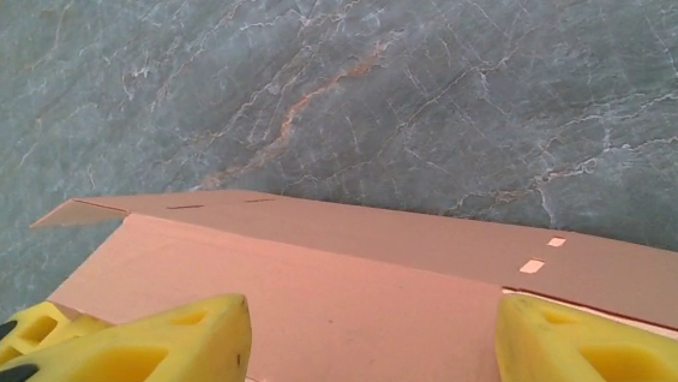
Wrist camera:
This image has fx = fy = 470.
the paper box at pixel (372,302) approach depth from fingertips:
0.7 inches
